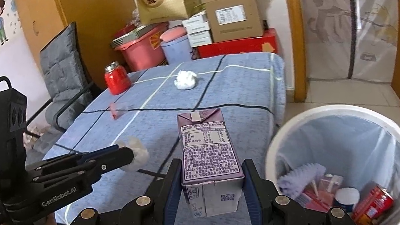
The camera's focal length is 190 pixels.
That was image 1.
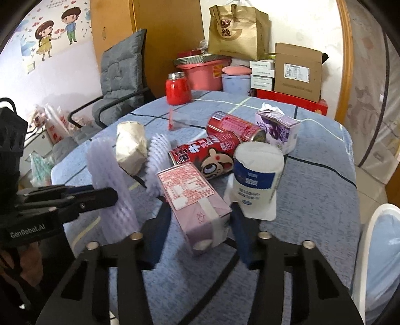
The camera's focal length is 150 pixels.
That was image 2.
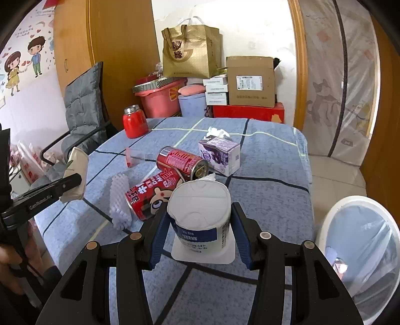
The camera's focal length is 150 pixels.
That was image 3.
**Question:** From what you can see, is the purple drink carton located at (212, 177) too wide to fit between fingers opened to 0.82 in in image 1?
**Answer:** yes

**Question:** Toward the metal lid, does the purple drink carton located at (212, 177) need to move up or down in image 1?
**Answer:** up

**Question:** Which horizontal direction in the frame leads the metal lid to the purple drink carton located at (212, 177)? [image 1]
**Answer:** right

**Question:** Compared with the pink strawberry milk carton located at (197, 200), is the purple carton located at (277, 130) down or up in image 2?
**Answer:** up

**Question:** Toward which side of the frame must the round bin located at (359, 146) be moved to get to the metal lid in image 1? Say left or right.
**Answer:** left

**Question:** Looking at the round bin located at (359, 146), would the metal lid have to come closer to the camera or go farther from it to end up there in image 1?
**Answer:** closer

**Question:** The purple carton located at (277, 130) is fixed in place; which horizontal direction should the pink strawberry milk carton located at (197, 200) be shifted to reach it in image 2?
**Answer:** right

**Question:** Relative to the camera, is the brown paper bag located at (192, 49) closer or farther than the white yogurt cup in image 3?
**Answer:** farther

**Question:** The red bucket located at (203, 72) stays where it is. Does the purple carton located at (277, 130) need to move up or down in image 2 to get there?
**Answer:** up

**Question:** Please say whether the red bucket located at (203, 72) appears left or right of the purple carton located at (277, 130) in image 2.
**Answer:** left

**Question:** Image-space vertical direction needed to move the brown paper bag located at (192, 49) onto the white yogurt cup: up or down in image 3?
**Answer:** down

